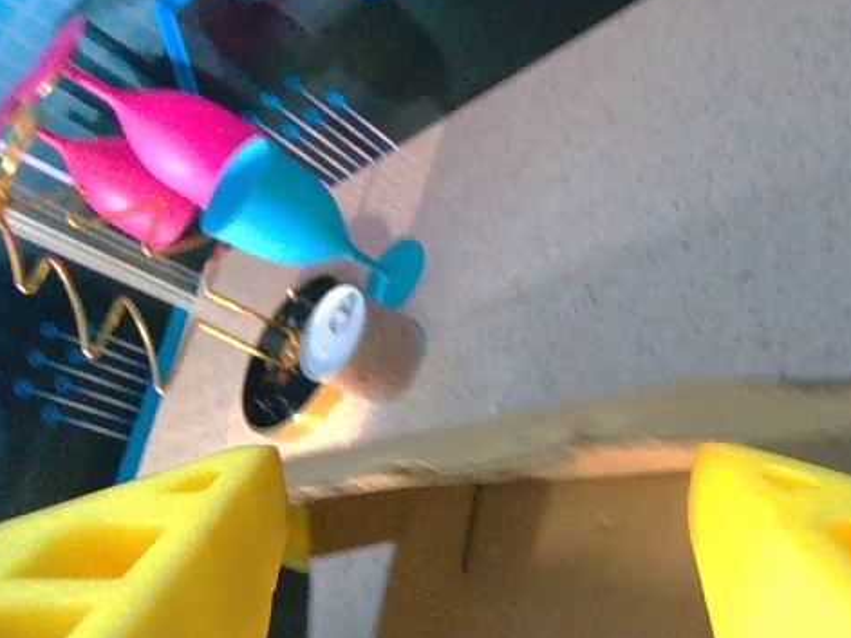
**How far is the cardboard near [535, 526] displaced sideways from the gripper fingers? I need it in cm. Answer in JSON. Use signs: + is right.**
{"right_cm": 3.2}

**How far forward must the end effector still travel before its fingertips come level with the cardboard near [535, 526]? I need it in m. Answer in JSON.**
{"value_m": 0.215}

